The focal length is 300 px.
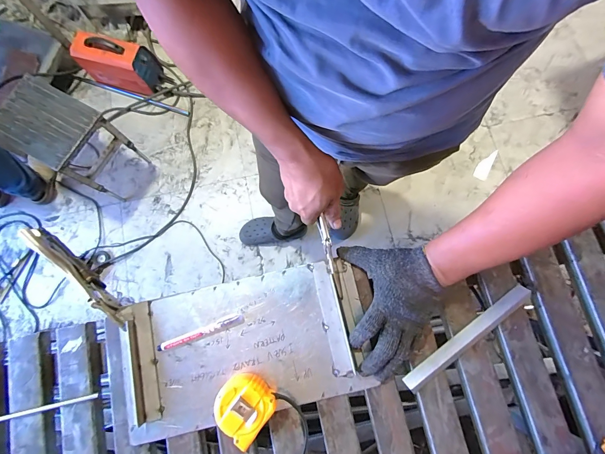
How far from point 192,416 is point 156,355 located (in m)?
0.103

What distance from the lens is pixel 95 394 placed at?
0.457m

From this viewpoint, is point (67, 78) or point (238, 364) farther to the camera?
point (67, 78)

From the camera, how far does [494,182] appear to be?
4.480ft

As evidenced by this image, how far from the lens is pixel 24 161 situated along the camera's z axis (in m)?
1.293

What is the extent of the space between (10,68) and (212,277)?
1.270 m

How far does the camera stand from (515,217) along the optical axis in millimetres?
342

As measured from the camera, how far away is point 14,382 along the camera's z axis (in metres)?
0.464

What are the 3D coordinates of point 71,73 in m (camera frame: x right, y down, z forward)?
(-1.099, -0.730, 1.451)

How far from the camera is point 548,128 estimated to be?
1439 mm

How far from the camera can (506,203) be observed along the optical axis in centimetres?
34.9

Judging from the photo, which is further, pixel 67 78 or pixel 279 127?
pixel 67 78

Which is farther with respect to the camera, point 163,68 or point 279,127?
point 163,68

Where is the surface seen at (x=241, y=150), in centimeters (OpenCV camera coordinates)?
(-29.1, -36.4, 145.8)

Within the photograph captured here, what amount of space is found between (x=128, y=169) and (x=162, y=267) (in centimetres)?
49.7

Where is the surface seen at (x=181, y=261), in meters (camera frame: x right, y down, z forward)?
(-0.537, 0.155, 1.355)

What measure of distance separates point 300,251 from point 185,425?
933 mm

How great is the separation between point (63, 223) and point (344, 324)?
1.490m

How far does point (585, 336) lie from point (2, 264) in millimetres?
1965

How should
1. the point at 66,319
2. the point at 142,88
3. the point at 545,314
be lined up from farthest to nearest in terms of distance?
the point at 142,88 → the point at 66,319 → the point at 545,314

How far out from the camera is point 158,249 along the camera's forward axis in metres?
1.379

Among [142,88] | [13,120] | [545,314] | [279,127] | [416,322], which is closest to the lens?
[279,127]

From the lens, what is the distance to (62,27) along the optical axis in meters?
1.499
